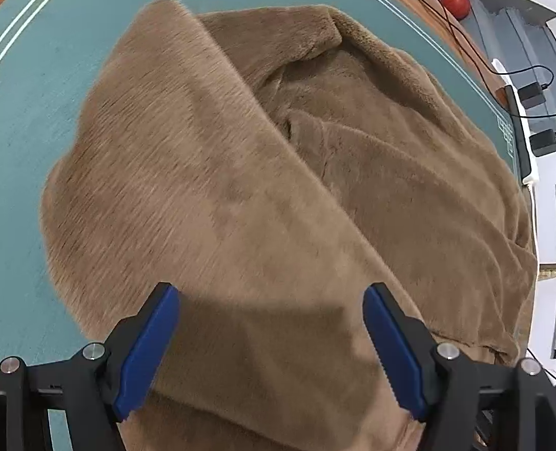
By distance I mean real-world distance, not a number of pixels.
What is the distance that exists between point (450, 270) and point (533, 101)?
59.6 cm

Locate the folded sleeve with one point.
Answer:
(200,174)

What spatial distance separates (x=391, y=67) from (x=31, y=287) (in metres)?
0.33

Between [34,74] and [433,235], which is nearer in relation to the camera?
[34,74]

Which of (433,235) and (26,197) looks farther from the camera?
(433,235)

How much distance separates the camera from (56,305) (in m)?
0.15

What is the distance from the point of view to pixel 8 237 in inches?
5.34

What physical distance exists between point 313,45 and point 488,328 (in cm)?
35.5

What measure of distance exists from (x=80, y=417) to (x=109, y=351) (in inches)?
0.96

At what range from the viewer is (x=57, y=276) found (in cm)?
11.4

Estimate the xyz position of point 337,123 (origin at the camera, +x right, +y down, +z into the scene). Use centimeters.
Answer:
(4.6, -7.7, 22.9)

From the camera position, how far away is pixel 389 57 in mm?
243

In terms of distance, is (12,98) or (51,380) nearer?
(51,380)

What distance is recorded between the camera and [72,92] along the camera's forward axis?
161 millimetres

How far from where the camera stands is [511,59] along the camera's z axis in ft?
3.89

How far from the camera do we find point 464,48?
0.47m

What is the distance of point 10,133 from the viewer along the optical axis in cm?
13.9

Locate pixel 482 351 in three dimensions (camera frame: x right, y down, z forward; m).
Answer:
(0.249, 0.157, 0.304)
